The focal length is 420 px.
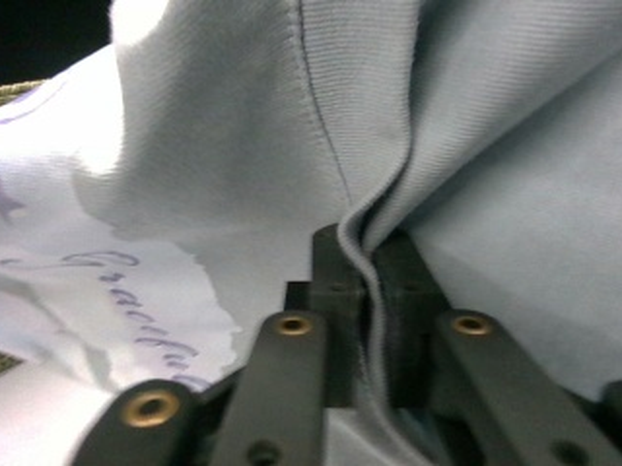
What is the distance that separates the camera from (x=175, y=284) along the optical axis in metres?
0.15

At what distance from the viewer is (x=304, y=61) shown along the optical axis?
102 millimetres

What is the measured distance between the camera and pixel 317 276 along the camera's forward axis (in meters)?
0.08

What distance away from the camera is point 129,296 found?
0.16 meters

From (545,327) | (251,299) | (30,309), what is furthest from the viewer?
(30,309)

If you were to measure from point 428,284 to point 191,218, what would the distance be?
80mm

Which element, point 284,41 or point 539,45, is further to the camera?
point 284,41

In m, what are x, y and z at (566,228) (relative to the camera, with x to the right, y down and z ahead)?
(0.051, -0.001, 0.083)

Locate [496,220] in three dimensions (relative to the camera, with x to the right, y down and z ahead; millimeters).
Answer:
(40, -3, 89)

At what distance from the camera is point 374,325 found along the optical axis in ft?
0.28

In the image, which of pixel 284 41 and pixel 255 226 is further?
pixel 255 226

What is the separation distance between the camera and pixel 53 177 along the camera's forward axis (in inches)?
5.16

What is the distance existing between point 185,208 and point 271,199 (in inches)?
1.32

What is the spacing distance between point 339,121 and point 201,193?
57 millimetres

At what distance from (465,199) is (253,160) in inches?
2.08

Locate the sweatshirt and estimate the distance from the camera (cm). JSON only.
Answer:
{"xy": [533, 166], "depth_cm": 8.4}

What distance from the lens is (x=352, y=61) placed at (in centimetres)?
8.4

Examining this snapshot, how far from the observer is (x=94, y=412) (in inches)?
9.36
